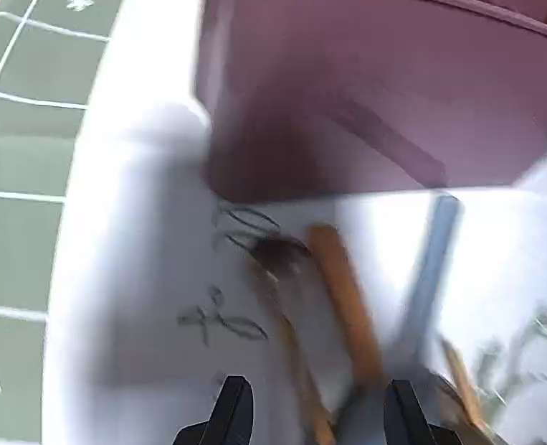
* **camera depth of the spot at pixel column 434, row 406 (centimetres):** 15
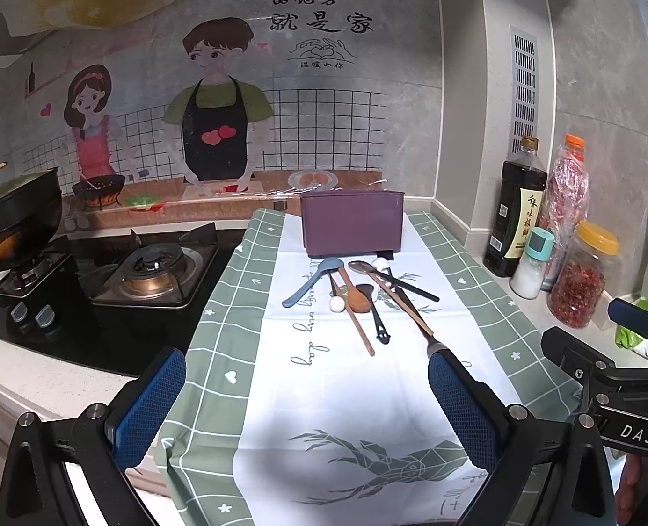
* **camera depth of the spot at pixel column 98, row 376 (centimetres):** 25
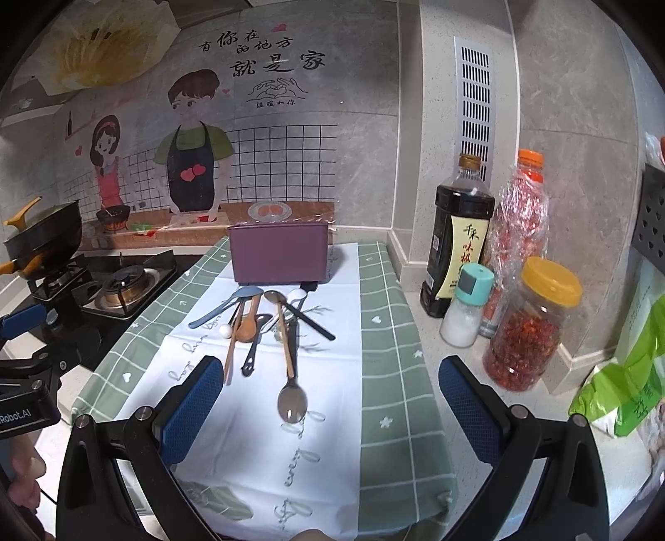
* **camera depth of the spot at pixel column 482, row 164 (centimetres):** 36
